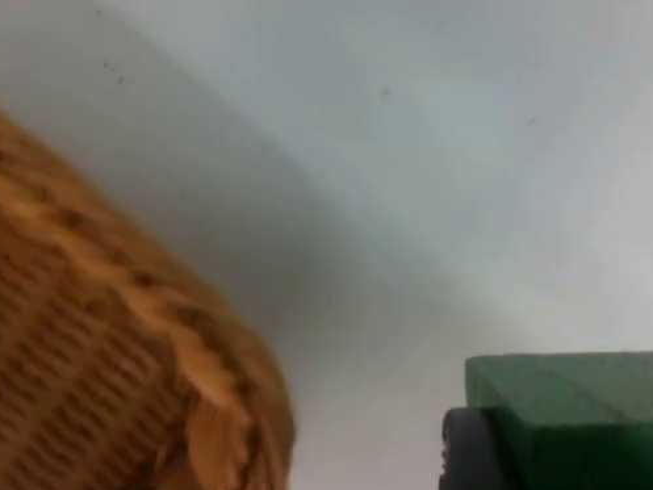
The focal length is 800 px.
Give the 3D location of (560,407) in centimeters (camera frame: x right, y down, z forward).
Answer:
(3.0, 2.1, 10.2)

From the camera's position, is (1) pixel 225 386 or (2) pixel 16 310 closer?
(1) pixel 225 386

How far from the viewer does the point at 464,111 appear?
0.252 m

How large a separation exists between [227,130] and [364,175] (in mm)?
47

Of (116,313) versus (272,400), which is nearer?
(272,400)

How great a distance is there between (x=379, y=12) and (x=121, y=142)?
3.68 inches

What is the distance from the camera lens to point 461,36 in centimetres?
25.2

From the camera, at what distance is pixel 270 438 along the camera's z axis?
19.0 cm

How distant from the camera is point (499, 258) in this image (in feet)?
0.820

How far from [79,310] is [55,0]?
103mm

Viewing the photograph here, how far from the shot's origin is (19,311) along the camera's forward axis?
0.257 metres

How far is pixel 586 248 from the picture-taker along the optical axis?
246 millimetres

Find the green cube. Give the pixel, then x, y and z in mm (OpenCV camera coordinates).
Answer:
[635,442], at (36, 23, 93)

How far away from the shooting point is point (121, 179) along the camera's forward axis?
26.7 cm

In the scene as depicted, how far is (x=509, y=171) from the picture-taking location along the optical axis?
0.819 feet

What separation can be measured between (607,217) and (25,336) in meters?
0.184

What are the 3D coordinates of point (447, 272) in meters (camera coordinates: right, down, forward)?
(0.038, 0.009, 0.252)

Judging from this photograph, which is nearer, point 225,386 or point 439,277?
point 225,386
